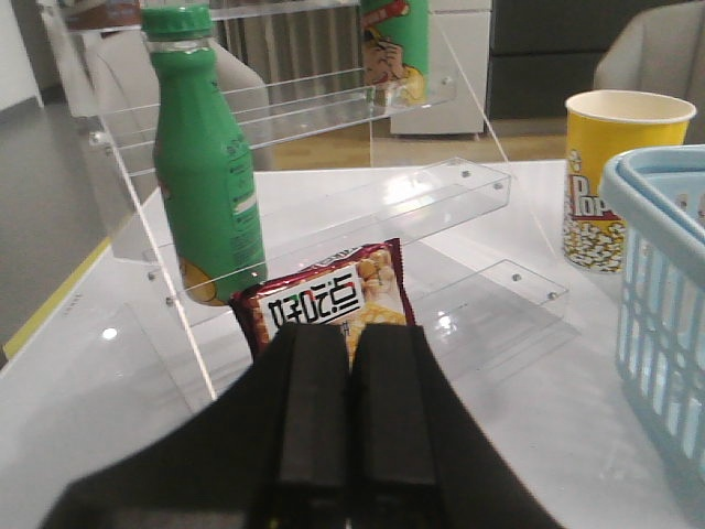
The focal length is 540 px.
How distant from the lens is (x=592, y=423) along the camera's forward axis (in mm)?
420

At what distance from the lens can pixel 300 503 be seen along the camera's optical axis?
0.072 metres

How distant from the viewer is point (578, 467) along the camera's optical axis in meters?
0.385

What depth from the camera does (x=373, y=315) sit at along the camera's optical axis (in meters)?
0.417

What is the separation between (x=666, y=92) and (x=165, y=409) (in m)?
1.635

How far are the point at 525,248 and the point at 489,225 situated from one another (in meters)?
0.073

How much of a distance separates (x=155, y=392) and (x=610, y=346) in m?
0.410

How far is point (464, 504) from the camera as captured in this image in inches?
2.65

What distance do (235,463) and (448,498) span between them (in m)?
0.027

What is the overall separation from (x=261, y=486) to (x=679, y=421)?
37.7 centimetres

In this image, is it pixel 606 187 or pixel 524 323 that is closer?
pixel 606 187

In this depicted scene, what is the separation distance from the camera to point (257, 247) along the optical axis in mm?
406

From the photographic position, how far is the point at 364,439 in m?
0.079

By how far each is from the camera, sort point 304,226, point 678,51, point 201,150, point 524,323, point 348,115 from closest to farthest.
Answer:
1. point 201,150
2. point 348,115
3. point 524,323
4. point 304,226
5. point 678,51

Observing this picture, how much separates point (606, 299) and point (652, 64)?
1268 millimetres

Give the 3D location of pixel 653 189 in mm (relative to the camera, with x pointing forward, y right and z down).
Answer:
(342, 189, -32)

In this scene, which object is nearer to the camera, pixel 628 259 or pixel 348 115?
pixel 628 259

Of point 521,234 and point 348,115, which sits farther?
point 521,234

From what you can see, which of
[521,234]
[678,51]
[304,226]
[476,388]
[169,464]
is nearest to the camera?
[169,464]

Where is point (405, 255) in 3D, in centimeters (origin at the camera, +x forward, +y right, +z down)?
(66.9, 6.5, 1.9)

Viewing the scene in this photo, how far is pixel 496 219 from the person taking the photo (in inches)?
29.35

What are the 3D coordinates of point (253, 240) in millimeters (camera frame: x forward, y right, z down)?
(401, -74, 1)

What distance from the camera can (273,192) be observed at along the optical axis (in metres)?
0.870
